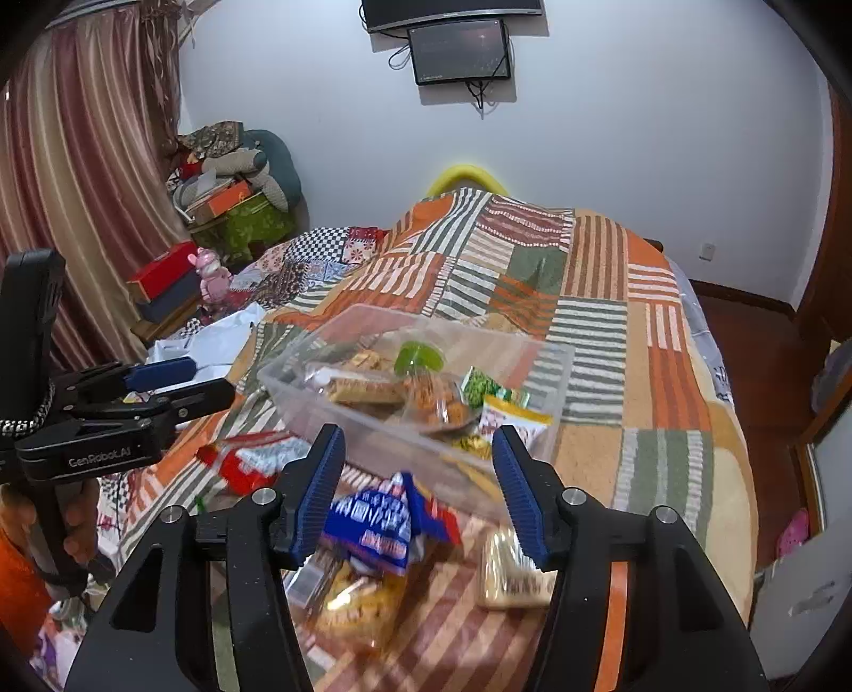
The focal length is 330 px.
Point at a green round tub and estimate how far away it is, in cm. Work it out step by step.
Location: (418, 356)
Endpoints: (396, 359), (442, 355)
Size in the image = √((442 - 396)² + (359 - 355)²) = 46 px
Real size ≈ 4.9 cm
Distance = focal length · real size / size in the image = 330 · 4.9 / 46 = 35.2 cm
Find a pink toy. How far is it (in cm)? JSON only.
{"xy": [212, 277], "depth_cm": 94.0}
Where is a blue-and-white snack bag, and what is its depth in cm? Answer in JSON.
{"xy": [384, 522], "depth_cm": 17.2}
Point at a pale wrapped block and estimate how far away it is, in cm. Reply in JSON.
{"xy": [510, 574], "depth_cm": 16.5}
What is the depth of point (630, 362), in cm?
36.7
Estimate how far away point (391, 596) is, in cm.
16.7
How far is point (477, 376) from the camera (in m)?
0.33
